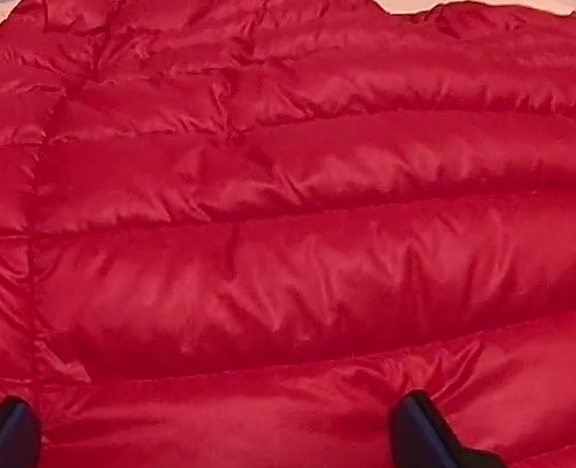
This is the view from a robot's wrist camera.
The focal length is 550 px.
### distance camera the spot at 279,180
In inches, please. Leave out the unit.
5.3

### Estimate the distance between the camera and the spot at 40,49. In inches, please. Leave out the unit.
7.9

### The spot at 180,426 is how far from the camera in inches? Leave out the unit.
4.0

### What's the length of the vector from the spot at 69,170 to the spot at 279,180 in inches? Leave out the unit.
2.2

### How far away does the spot at 88,204 sit from the point where this was shot in inches? Leave out the unit.
5.1

### Q: distance between the spot at 88,204 and the spot at 40,49 in inches? Leave out the unit.
4.4

### Along the viewing direction, how far away is the spot at 449,23 in inches? Leave out the unit.
9.8

